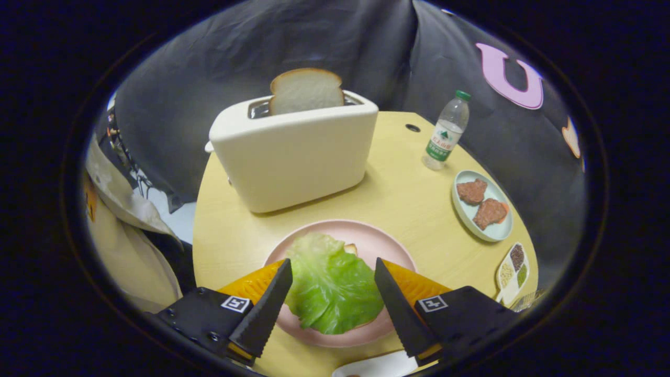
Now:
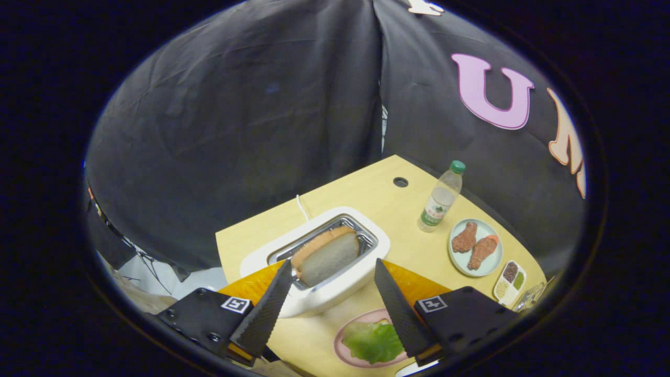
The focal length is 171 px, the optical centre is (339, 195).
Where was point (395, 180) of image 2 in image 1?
[409, 126]
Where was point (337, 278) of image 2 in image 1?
[300, 114]
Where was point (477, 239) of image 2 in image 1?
[486, 197]
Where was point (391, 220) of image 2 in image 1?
[393, 151]
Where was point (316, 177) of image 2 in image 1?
hidden
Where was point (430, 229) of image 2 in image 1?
[435, 166]
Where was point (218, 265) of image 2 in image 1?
hidden
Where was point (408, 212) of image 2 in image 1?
[415, 149]
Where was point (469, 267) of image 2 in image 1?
[475, 221]
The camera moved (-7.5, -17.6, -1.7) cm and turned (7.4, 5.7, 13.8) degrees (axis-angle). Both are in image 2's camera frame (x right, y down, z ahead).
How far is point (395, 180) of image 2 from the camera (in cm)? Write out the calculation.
Same point in image 1: (409, 126)
Lens distortion: too large to triangulate
Estimated depth ≈ 58.2 cm
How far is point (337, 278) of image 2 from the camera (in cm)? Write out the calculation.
Same point in image 1: (300, 114)
Lens distortion: too large to triangulate
Estimated depth ≈ 18.1 cm
